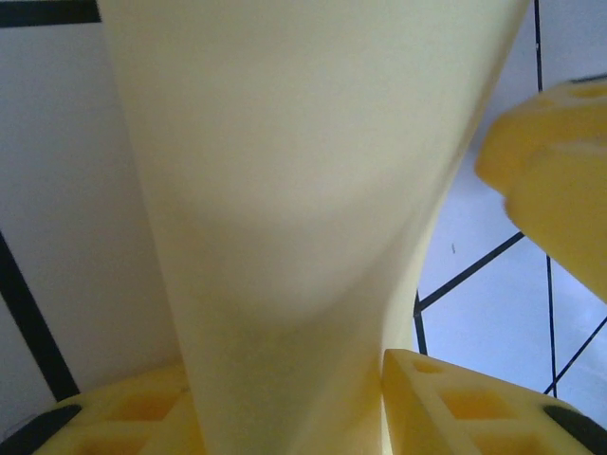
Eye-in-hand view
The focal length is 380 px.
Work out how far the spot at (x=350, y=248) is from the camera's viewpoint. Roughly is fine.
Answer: 9cm
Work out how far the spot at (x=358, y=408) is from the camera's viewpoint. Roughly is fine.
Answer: 9cm
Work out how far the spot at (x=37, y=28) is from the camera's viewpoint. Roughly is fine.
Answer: 6cm
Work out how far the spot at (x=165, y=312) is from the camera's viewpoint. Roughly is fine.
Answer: 8cm
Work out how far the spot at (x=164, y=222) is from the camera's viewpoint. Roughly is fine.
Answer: 8cm
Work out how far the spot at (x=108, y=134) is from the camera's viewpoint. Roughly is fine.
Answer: 7cm
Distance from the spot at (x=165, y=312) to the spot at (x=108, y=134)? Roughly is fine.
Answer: 4cm
